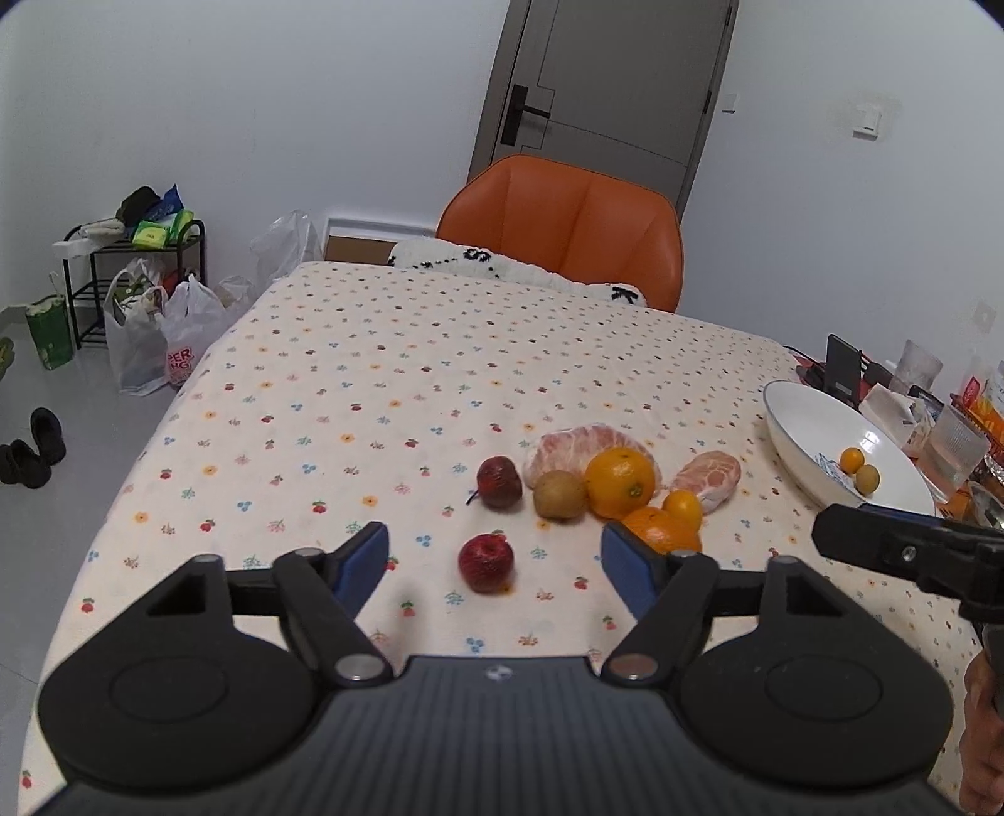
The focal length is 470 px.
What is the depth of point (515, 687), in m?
0.056
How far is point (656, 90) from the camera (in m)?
1.401
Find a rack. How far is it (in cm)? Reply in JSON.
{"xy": [127, 247], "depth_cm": 121.4}
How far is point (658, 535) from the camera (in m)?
0.199
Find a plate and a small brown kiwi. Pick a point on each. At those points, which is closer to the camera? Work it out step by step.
Plate: pixel (810, 426), depth ≈ 39.2 cm
Small brown kiwi: pixel (559, 494), depth ≈ 23.3 cm
Depths: 23.3 < 39.2
Closer: small brown kiwi
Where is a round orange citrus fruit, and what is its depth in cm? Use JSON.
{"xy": [619, 477], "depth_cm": 23.4}
